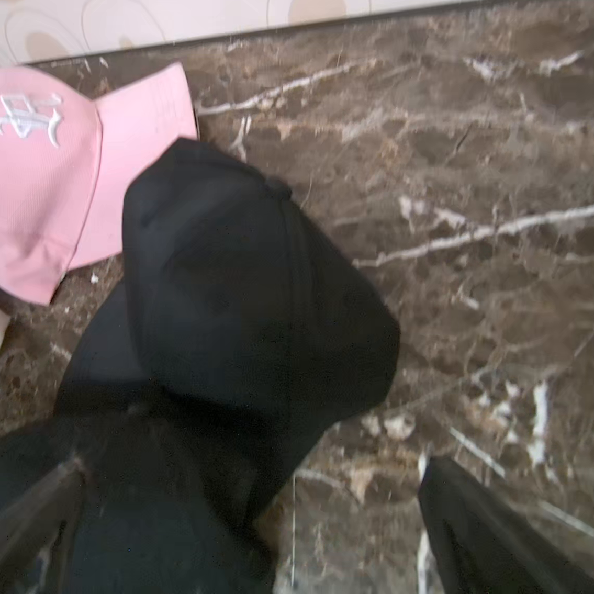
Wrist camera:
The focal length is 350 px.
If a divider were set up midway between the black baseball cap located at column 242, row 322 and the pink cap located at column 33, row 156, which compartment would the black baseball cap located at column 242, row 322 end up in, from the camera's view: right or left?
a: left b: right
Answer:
b
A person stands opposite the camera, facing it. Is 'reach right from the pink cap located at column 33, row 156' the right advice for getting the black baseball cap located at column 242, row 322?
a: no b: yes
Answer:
a
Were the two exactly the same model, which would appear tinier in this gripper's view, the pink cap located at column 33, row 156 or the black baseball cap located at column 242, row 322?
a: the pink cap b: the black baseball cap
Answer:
a
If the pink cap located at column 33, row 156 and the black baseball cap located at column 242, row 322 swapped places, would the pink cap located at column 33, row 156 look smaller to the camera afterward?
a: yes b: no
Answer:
b
